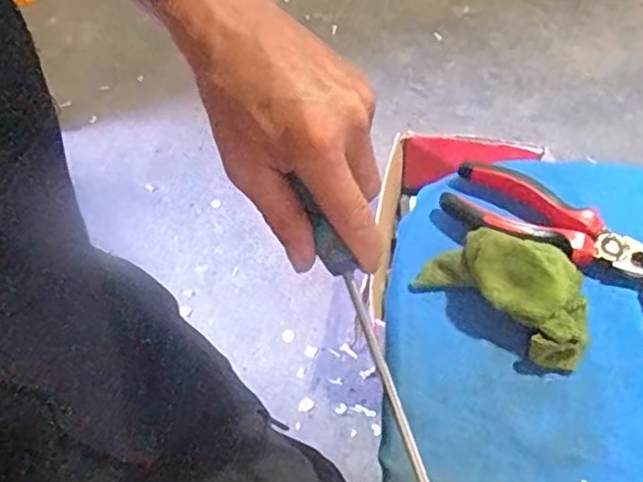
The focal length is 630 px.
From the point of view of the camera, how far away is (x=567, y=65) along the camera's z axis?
4.956 feet

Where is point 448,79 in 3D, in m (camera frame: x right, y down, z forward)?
(0.288, -0.365, 1.428)

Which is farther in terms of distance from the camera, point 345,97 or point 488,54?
point 488,54

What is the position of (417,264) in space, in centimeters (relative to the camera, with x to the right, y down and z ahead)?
(6.6, 1.6, 43.7)

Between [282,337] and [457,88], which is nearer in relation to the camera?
[282,337]

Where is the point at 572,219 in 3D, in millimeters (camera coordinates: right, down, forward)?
(171, -15, 430)

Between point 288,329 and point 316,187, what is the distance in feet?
2.675

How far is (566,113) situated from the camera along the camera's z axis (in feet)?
4.535

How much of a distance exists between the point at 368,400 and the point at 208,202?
0.521 metres

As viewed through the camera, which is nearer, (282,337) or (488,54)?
(282,337)

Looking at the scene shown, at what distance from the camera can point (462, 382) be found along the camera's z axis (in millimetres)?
393

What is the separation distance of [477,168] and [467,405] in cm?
17.3

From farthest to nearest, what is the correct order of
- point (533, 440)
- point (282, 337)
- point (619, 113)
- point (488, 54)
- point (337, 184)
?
point (488, 54)
point (619, 113)
point (282, 337)
point (533, 440)
point (337, 184)

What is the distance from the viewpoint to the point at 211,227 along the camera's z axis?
1262 mm

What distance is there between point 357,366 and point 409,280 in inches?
26.53

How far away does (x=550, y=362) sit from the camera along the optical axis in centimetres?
38.2

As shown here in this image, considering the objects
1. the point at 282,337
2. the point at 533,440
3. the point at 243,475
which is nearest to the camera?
the point at 533,440

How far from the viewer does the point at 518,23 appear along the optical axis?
1470 millimetres

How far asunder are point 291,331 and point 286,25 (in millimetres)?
818

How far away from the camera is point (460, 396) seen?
0.388m

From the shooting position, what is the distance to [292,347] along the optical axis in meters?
1.098

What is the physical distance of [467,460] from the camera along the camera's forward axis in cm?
36.4

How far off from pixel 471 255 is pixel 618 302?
0.327 ft
